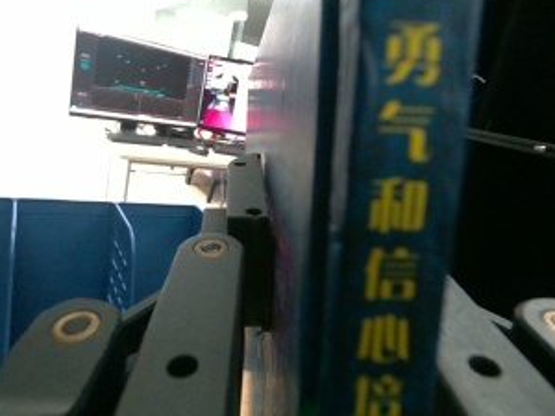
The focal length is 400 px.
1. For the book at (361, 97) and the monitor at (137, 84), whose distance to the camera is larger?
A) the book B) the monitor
B
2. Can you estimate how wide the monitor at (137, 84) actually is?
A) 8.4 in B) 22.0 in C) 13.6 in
C
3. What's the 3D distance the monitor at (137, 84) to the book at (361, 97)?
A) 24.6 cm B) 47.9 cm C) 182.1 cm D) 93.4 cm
C
